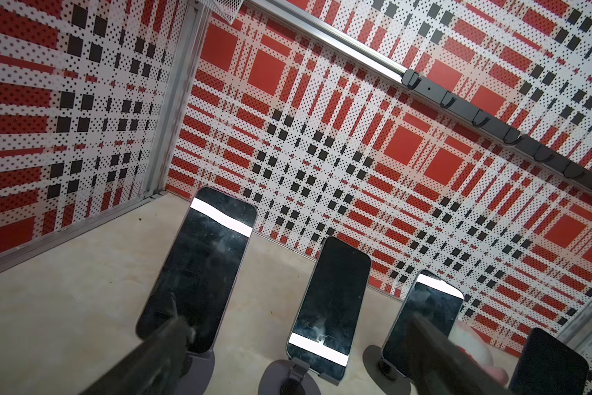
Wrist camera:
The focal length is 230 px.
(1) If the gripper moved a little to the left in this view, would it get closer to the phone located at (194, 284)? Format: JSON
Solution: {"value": "yes"}
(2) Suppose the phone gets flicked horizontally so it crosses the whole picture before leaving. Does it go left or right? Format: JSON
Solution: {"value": "right"}
